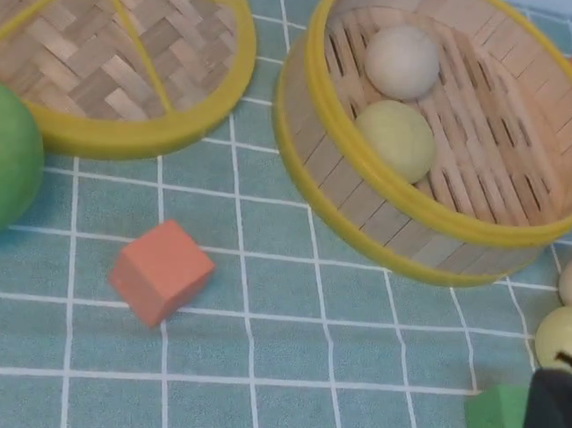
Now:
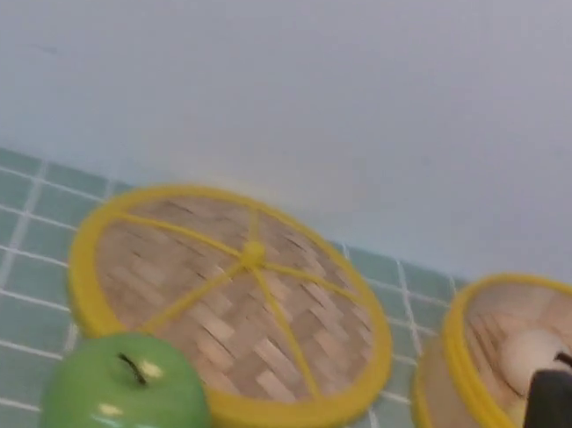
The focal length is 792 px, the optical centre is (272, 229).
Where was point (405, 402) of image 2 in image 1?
[267, 104]
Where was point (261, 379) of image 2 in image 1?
[109, 98]
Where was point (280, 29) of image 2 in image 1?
out of view
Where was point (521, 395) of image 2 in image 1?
[383, 94]
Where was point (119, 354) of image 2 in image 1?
out of view
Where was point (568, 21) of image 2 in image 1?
out of view
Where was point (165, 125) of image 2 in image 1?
out of view
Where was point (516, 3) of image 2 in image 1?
out of view
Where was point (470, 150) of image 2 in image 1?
out of view
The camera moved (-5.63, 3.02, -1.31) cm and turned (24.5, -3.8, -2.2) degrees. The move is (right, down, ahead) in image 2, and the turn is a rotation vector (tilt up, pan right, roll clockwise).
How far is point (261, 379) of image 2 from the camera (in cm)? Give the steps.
Same point in image 1: (109, 98)
Lens distortion: small
With the camera's turn undone = (109, 98) rotated by (-24.5, 3.8, 2.2) degrees = (160, 437)
Parallax in x = 160 − 261 = -101 px
Pixels from centre = 160 − 272 = -112 px
Depth = (focal length × move right − pixels from centre × move ahead) ÷ parallax = (792 × (-5.63) − (-112) × (-1.31)) ÷ (-101) = (-4458.96 − 146.72) ÷ (-101) = -4605.68 ÷ (-101) = 45.6 cm
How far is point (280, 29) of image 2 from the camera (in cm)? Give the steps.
Same point in image 1: out of view, so can't triangulate
Estimated depth ≈ 53.4 cm
